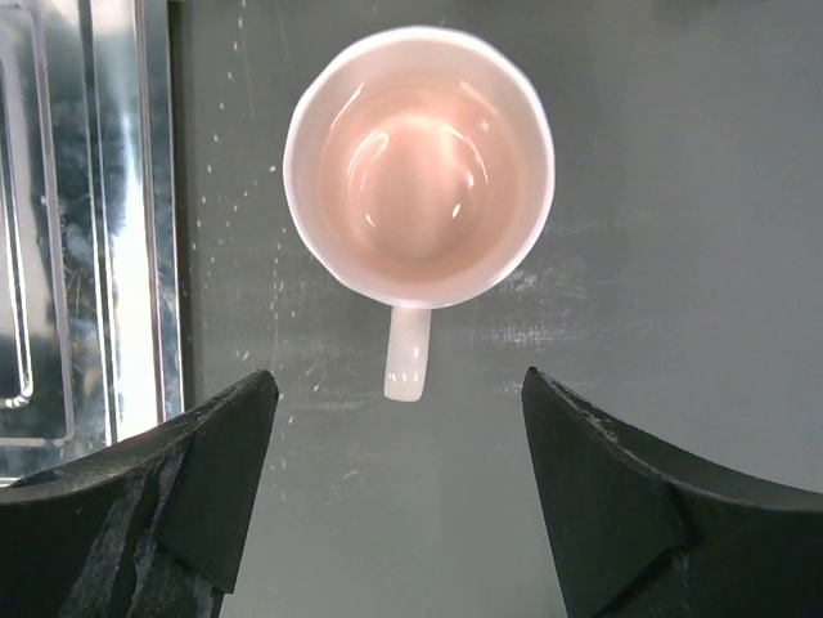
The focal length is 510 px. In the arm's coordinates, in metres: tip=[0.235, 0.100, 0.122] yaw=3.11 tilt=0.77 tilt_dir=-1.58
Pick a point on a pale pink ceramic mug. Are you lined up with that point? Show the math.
Pale pink ceramic mug: at (453, 54)
Going straight down, the gripper lands at: (405, 331)
Offset right in the image ≈ 0.016 m
Offset up in the image ≈ 0.102 m
Image right, in the arm's axes = (cos(yaw), sin(yaw)) = (cos(3.11), sin(3.11)) = (-1.000, 0.032)
Image up, in the arm's axes = (-sin(yaw), cos(yaw)) = (-0.032, -1.000)
Move = offset right * image right + offset up * image up = 0.016 * (-1.000, 0.032) + 0.102 * (-0.032, -1.000) = (-0.019, -0.101) m
Goal = tip + move = (0.235, 0.100) + (-0.019, -0.101) = (0.216, -0.001) m
Distance to move = sqrt((-0.019)^2 + (-0.101)^2) = 0.103 m
Lined up (within 0.02 m)? 0.103 >= 0.02, so no
